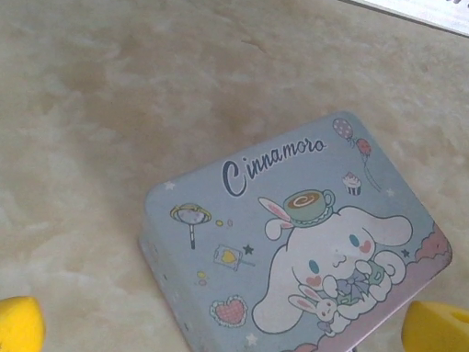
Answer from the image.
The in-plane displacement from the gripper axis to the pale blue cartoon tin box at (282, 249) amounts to 3.4 cm right and 5.1 cm down.
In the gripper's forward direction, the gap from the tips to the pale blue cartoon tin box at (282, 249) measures 10.1 cm.
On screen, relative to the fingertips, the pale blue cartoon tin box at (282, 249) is higher.
